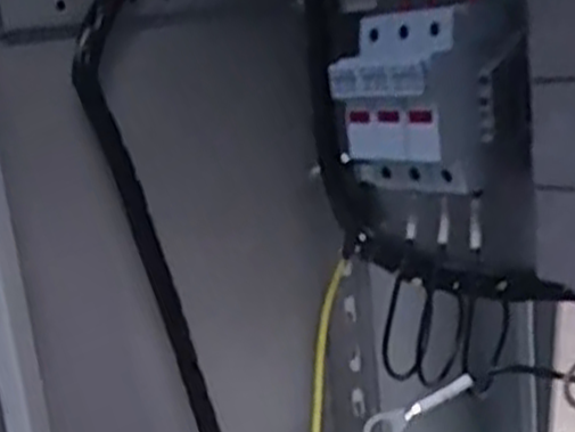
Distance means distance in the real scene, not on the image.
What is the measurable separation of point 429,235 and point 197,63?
16.6 centimetres

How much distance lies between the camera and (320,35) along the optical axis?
19.36 inches

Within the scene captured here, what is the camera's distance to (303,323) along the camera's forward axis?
1.878 feet

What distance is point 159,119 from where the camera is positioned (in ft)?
1.634

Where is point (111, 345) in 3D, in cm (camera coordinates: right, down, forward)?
(-9.8, 7.2, 49.4)

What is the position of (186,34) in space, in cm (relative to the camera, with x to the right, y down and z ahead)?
(-5.6, -9.9, 49.8)

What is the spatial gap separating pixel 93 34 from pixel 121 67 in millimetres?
34

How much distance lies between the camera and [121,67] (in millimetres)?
450

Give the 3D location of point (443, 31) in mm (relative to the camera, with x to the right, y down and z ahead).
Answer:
(64, -76, 382)

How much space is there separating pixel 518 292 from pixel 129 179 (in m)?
0.189

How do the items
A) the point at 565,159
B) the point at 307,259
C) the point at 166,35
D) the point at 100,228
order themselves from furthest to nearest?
1. the point at 307,259
2. the point at 166,35
3. the point at 100,228
4. the point at 565,159

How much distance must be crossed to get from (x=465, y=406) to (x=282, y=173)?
0.749ft

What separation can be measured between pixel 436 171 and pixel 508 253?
5.4cm

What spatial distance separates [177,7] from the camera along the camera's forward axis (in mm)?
488

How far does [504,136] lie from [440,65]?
4.7 centimetres

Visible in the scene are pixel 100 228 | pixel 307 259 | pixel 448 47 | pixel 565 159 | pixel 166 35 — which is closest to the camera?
pixel 565 159

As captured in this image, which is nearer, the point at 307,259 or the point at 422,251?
the point at 422,251

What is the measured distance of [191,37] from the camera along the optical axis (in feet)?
1.646

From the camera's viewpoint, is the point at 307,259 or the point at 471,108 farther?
the point at 307,259

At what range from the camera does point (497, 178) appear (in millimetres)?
407

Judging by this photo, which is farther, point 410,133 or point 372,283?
point 372,283

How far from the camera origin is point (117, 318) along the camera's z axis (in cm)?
48.2

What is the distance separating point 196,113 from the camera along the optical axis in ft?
1.706
